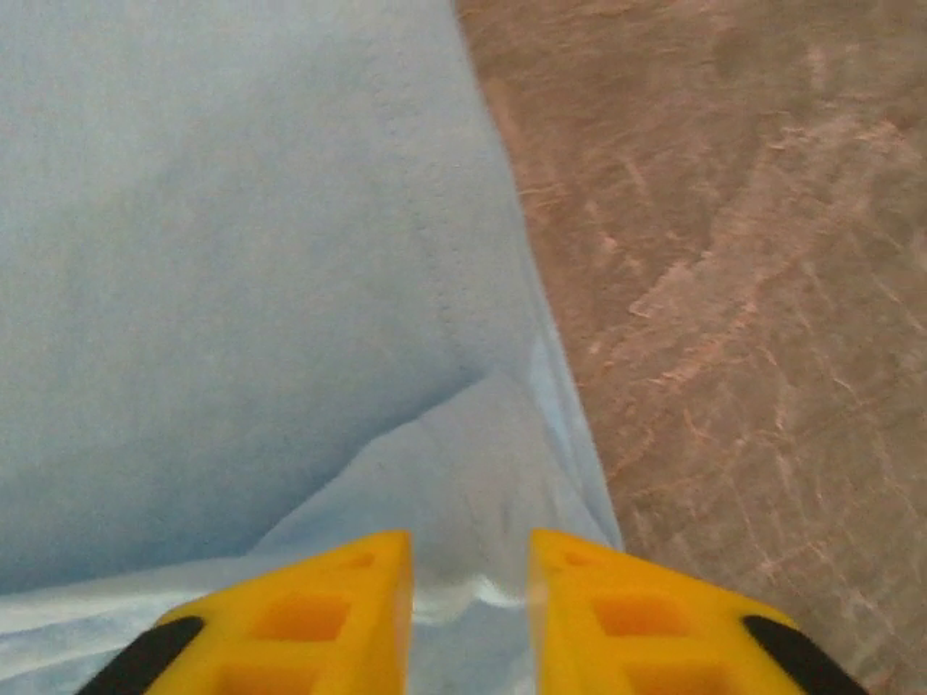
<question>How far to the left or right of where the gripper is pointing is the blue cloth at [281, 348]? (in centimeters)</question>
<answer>4.5 cm to the left</answer>
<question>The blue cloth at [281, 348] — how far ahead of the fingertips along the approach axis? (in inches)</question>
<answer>2.0 in</answer>
